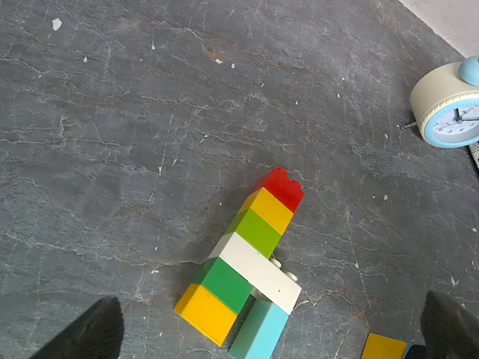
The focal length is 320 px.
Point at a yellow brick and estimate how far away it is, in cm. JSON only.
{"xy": [200, 309], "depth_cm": 19.7}
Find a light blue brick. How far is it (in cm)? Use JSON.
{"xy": [260, 332], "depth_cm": 20.7}
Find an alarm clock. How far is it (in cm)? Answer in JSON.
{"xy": [457, 96], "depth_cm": 31.9}
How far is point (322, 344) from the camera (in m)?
0.25
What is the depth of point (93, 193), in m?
0.22
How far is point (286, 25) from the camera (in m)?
0.35
